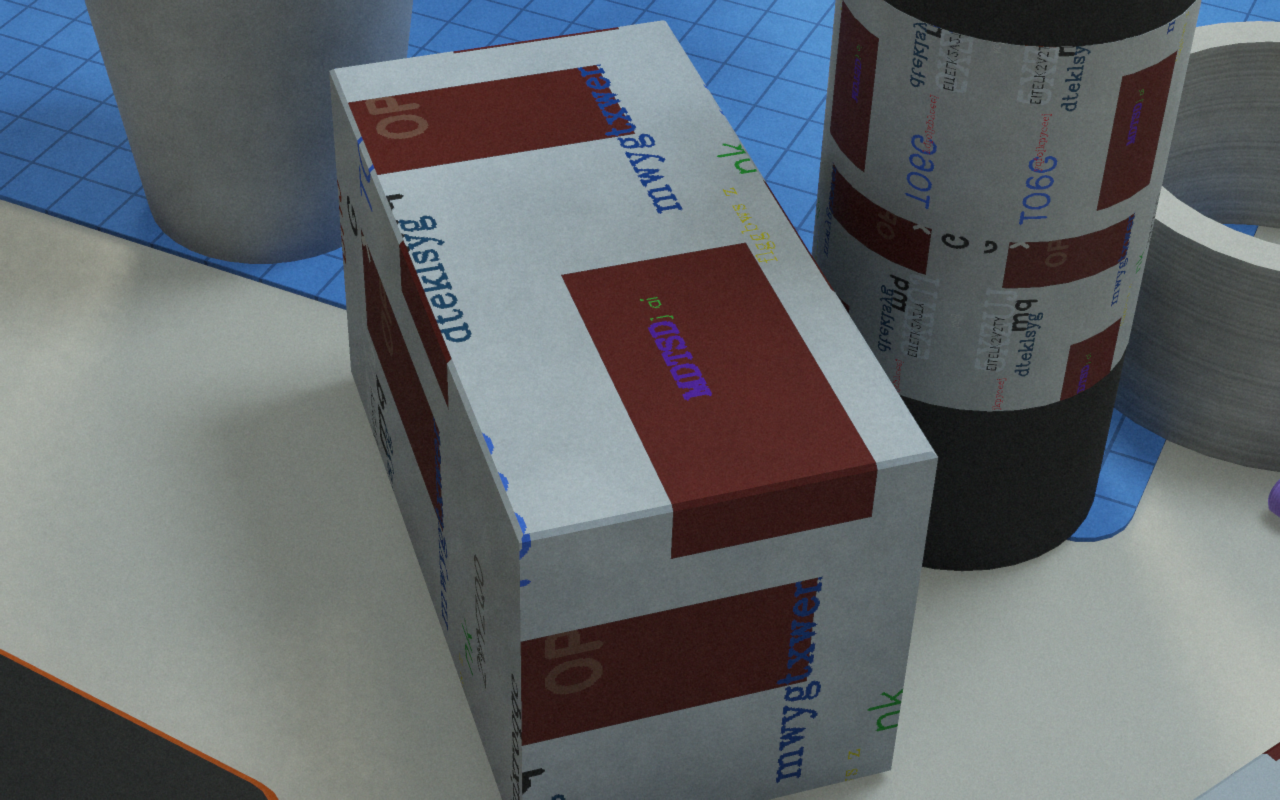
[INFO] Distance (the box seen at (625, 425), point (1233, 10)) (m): 0.306
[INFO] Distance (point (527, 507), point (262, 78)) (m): 0.160
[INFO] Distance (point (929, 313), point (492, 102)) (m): 0.088
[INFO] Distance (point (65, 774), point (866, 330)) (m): 0.157
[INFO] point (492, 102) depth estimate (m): 0.413
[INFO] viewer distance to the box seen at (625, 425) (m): 0.347
